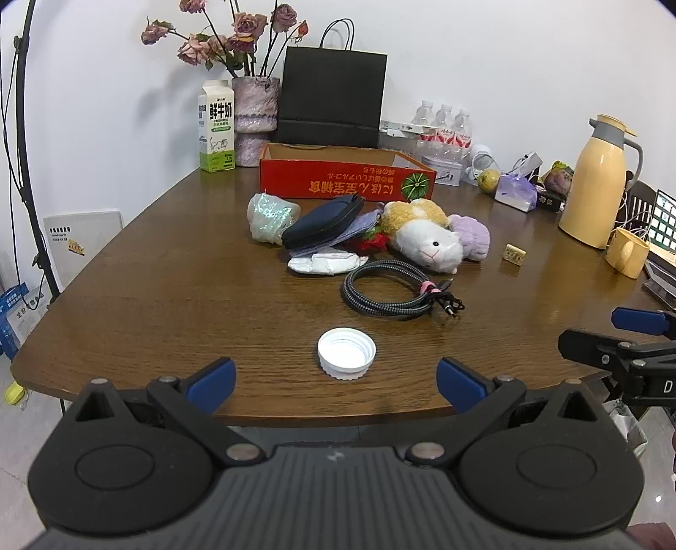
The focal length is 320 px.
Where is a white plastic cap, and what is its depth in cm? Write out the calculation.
Position in the image: (346, 352)
Edge pixels: (318, 353), (375, 353)
Apparent size = 375 - 318 = 57 px
Real size ~ 4.1 cm
Distance from the camera = focal length * real size / apparent size = 320 * 4.1 / 57 = 23.0 cm
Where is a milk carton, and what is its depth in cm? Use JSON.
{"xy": [216, 98], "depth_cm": 62.2}
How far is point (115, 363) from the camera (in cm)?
19.9
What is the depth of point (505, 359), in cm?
24.7
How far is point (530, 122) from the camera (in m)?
0.842
